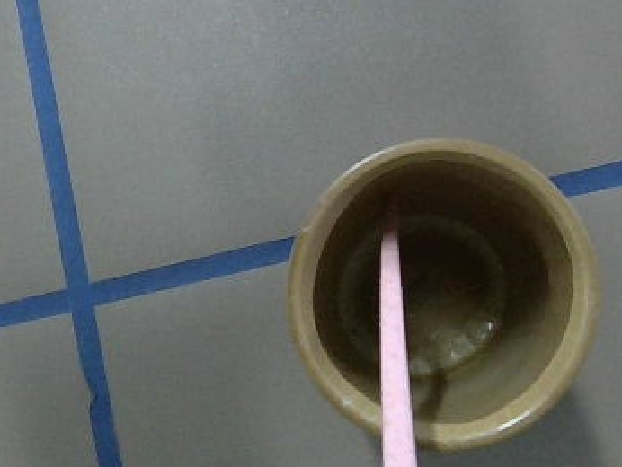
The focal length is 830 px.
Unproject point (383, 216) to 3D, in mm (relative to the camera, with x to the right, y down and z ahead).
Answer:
(24, -6, 274)

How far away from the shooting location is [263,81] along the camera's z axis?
35.8 centimetres

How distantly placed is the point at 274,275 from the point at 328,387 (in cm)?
13.8

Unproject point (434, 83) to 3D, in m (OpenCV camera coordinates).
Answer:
(0.053, -0.064, 0.351)

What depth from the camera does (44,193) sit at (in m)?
0.362

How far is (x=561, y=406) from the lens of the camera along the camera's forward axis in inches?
13.26

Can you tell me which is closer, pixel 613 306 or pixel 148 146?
pixel 613 306

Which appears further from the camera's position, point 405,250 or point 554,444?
point 554,444

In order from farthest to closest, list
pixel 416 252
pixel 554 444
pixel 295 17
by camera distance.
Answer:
pixel 295 17, pixel 554 444, pixel 416 252

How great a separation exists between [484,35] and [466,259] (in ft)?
0.341

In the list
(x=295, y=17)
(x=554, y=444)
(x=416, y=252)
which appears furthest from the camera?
(x=295, y=17)

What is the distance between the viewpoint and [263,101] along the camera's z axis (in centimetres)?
35.7

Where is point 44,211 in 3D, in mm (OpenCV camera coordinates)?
(-115, -10, 362)

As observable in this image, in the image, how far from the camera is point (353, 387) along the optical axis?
21.7cm

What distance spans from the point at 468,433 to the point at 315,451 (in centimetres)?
14.3

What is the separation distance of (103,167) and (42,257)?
4.6 cm

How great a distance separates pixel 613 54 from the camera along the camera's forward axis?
34.5 cm

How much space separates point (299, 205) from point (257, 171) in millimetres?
23

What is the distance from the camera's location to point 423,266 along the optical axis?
315 mm

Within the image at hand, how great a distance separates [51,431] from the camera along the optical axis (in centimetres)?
35.5

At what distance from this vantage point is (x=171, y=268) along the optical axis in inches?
13.99

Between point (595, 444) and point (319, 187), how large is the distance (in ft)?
0.502
